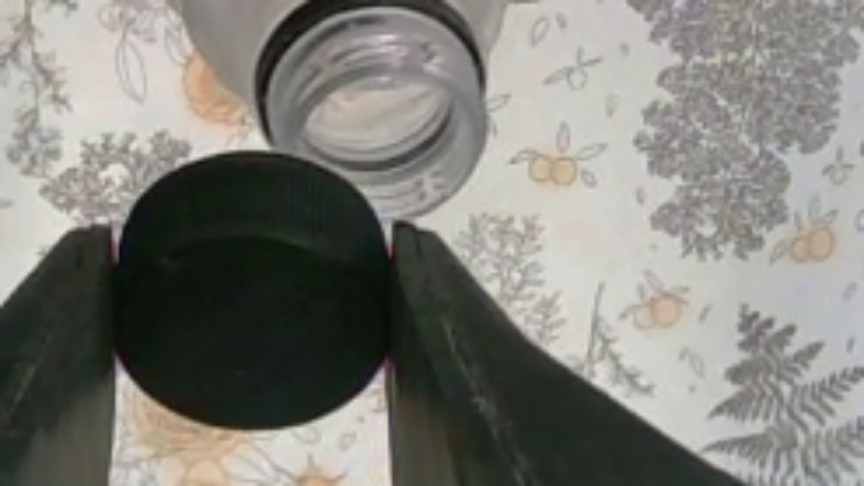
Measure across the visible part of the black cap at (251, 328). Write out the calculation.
Real span: about 3.0 cm
Edges: (251, 152), (251, 428)
Span in pixels = 428 - 152 = 276 px
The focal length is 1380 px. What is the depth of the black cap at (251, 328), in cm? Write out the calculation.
Depth = focal length * real span / span in pixels = 1380 * 3.0 / 276 = 15.0 cm
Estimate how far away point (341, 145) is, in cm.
19.5
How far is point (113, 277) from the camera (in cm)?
13.4
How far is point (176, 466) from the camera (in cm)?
45.5
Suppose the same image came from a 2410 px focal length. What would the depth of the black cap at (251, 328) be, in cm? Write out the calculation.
Depth = focal length * real span / span in pixels = 2410 * 3.0 / 276 = 26.2 cm
